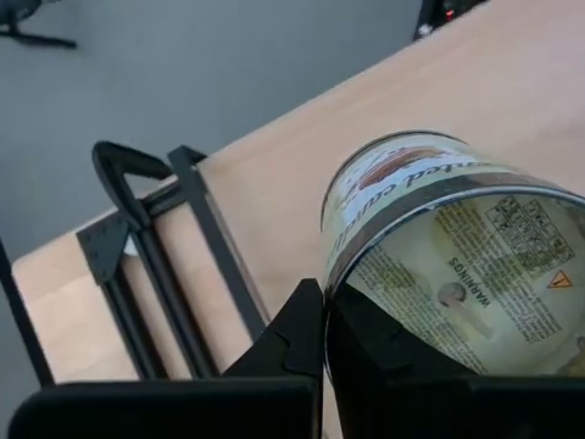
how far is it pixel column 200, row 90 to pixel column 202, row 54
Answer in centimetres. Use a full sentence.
Going straight from pixel column 200, row 90 to pixel column 202, row 54 covers 9.9 cm.
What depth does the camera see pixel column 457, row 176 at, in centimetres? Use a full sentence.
Pixel column 457, row 176 sits 11.0 cm from the camera.
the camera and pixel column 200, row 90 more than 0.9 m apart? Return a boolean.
true
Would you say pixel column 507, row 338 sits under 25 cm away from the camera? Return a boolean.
true
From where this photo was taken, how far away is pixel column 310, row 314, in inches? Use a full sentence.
From where the picture was taken, pixel column 310, row 314 is about 3.2 in away.
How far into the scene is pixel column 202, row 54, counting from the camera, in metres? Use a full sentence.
From where the picture was taken, pixel column 202, row 54 is about 1.079 m away.
